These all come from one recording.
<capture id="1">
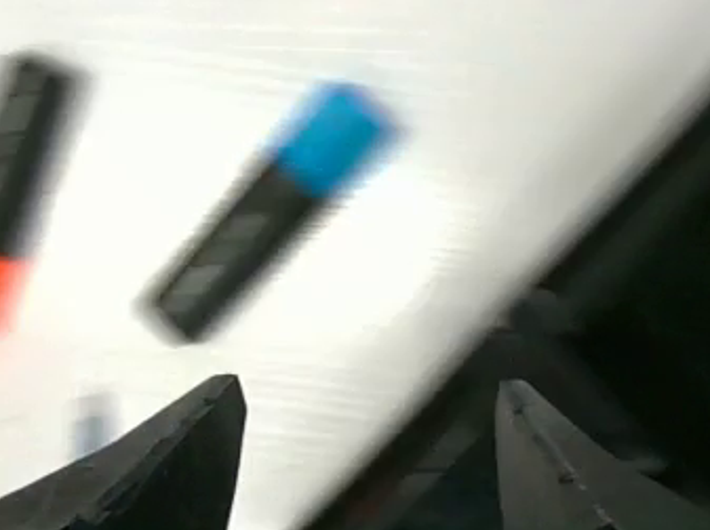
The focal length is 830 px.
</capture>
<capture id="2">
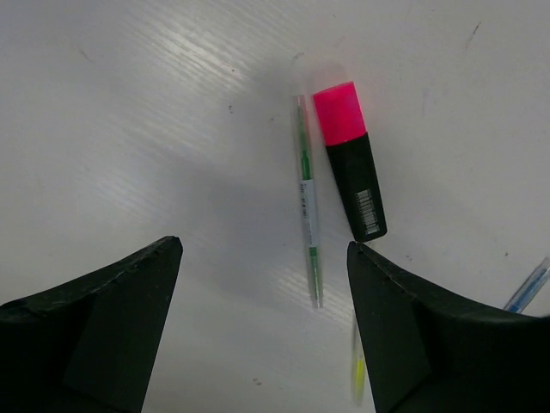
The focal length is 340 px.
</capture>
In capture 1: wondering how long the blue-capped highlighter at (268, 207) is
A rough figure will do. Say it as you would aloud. eleven centimetres
